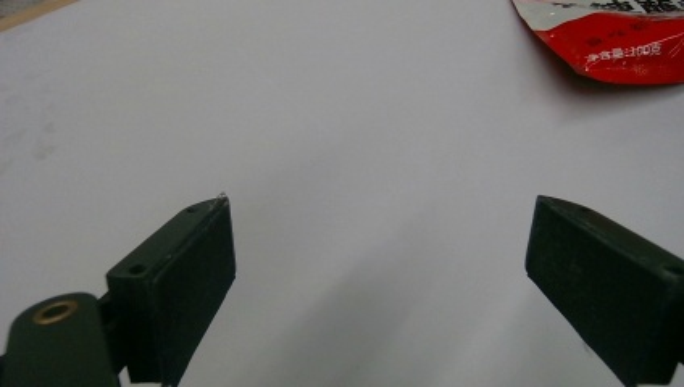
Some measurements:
1. Range to the spot at <196, 362>?
136 mm.
2. What's the camera depth reading for the spot at <36, 66>?
I'd say 266 mm.
3. The spot at <250, 92> — depth?
Estimated at 228 mm.
4. What's the range from the camera to the spot at <254, 121>?
It's 212 mm away.
5. please estimate depth for the spot at <62, 95>
243 mm.
6. Range to the spot at <45, 113>?
232 mm, roughly.
7. what depth is the spot at <257, 247> at
The spot at <257, 247> sits about 163 mm away.
